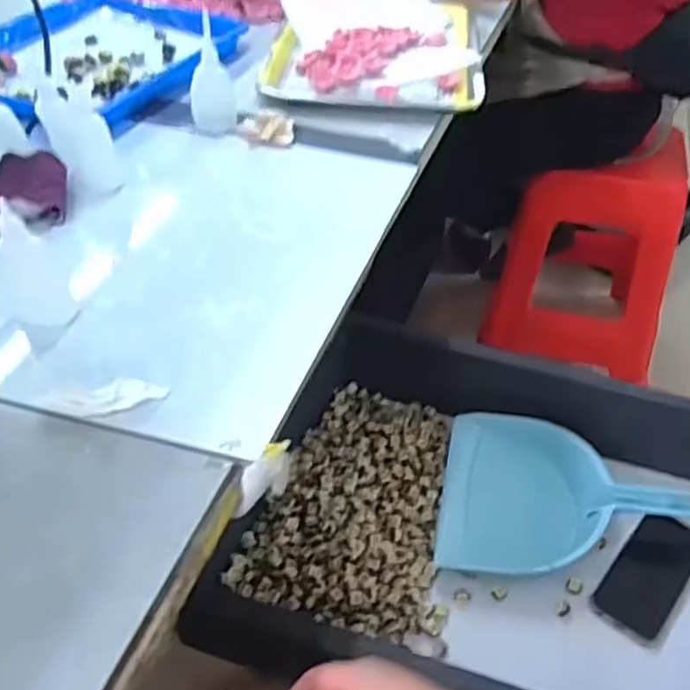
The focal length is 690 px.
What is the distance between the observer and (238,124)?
76.1 centimetres

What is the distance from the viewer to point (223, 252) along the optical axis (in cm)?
60.1

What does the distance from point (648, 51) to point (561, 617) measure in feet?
3.202

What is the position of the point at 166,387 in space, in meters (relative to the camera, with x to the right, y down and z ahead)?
(-0.120, 0.031, 0.490)

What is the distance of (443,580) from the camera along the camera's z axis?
701 mm

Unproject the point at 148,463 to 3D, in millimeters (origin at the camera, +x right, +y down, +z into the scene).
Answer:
(-122, 76, 446)

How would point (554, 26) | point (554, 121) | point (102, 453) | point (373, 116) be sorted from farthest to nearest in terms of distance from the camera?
point (554, 121) > point (554, 26) > point (373, 116) > point (102, 453)

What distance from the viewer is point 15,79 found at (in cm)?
80.3

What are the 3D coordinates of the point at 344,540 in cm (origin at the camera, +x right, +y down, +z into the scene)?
(0.0, 20.4, 70.5)

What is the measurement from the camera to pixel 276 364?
50.4cm

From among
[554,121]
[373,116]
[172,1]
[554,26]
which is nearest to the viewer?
[373,116]

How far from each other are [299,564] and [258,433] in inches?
11.49

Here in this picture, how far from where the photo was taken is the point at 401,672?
0.401 metres

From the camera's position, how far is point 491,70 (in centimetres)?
129.8

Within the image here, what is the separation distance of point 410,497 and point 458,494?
0.177ft

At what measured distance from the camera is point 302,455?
786mm

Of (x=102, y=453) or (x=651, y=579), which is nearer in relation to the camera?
(x=102, y=453)

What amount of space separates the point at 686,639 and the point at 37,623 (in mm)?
592

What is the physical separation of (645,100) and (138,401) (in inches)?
43.41

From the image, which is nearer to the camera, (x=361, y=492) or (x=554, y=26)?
(x=361, y=492)

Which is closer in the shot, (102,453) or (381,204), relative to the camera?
(102,453)

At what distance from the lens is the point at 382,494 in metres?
0.764

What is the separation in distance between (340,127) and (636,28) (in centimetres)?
65.4
